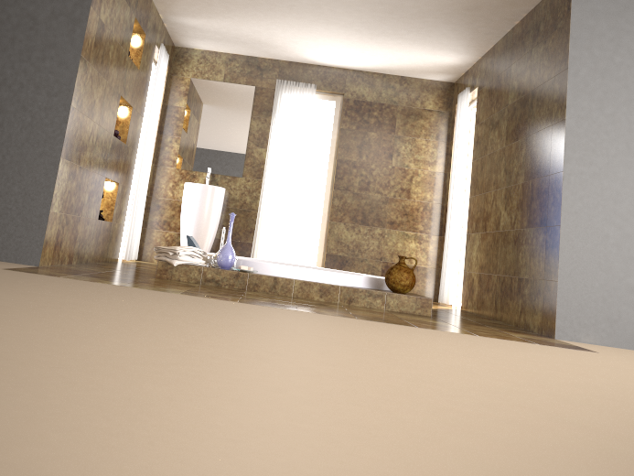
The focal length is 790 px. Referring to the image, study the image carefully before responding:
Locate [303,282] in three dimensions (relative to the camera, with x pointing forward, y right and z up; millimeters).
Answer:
(5917, -102, -305)

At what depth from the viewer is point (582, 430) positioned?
197cm

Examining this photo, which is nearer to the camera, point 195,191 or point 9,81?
point 9,81

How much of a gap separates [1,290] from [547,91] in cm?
413

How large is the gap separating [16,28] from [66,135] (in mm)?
836

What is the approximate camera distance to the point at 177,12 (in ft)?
25.1

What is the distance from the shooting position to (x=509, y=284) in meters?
6.46

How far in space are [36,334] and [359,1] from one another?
16.8 feet

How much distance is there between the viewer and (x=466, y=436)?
5.55 feet

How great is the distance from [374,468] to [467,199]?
25.8 feet

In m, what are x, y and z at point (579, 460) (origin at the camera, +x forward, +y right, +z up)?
(1.62, 0.48, -0.40)

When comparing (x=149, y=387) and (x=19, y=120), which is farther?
(x=19, y=120)

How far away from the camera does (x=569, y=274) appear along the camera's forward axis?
17.7ft

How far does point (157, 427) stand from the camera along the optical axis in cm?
137

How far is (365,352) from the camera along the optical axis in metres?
2.94

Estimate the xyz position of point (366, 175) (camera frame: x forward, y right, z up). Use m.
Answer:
(9.17, 0.57, 0.72)

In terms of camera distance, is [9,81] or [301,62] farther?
[301,62]

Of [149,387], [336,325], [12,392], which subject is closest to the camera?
[12,392]

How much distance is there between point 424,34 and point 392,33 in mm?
313

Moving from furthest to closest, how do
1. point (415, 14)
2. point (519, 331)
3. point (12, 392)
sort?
point (415, 14) → point (519, 331) → point (12, 392)

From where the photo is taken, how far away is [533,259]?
5894 mm

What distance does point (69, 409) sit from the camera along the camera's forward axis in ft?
4.57

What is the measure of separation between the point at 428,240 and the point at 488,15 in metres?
3.20
